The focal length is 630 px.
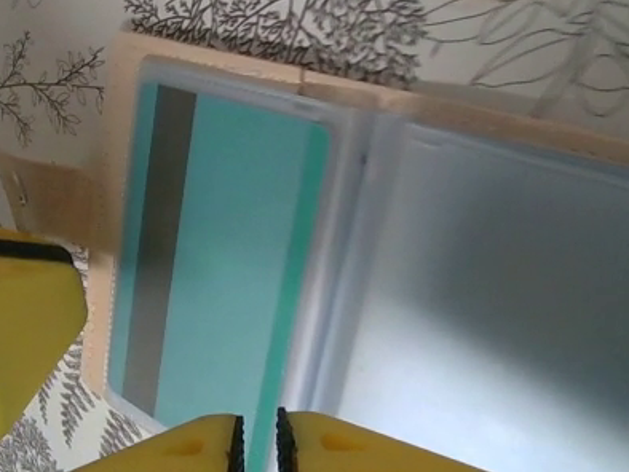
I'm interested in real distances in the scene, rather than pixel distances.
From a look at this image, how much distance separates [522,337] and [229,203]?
2.67 inches

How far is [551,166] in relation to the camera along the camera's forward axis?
4.40 inches

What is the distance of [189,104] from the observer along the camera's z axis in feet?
0.487

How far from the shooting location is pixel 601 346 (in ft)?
0.361

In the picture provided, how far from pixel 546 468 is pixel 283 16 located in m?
0.102

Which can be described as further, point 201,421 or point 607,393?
point 607,393

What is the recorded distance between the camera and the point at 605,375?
11.0 cm

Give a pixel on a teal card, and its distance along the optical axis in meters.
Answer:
(219, 251), 0.146 meters

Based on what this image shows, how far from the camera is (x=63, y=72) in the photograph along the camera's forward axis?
0.561 ft

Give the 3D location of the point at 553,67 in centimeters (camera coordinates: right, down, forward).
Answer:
(4.1, -2.9, 10.9)

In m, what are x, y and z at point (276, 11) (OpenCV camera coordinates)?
(-0.008, -0.049, 0.133)

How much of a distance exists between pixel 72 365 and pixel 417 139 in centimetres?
13.3

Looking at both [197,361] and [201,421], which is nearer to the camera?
[201,421]

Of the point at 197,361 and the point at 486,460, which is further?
the point at 197,361

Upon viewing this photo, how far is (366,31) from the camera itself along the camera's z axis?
124 millimetres

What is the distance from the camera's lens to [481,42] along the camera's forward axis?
0.114 meters

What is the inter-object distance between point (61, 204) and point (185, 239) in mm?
54

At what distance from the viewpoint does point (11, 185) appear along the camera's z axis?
193 millimetres
